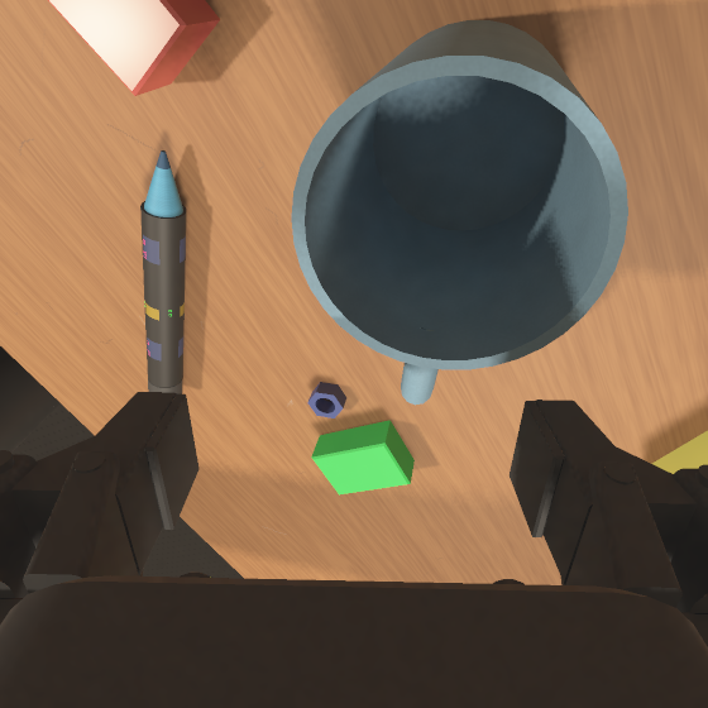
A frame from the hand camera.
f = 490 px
Operator: Compute the depth of the block seen at (140, 36) in camera coordinates. (Unit: millimetres) Number only.
Robot: 147
Operator: Please tell me the depth of the mug seen at (460, 205) as seen from the camera. (Unit: millimetres) Number only.
Robot: 177
Operator: Measure the spot at pixel (106, 286) to the nut seen at (325, 405), straight line. (Unit: millimetres) Number only.
Robot: 123
Operator: Where along the depth axis is the nut seen at (325, 405), counting from the camera? (Unit: millimetres) Number only.
Robot: 255
Operator: Is the marker seen at (163, 280) located more distant from the camera compared to the spot at pixel (433, 29)? (Y/N)
Robot: Y
Operator: I'd like to know the distance between the marker seen at (163, 280) and the spot at pixel (118, 306). (Unit: millimetres) Number only.
Robot: 54
Operator: Relative to the spot at pixel (106, 286), how far back does the spot at pixel (223, 412) sit? (Unit: millimetres) Number only.
Robot: 38
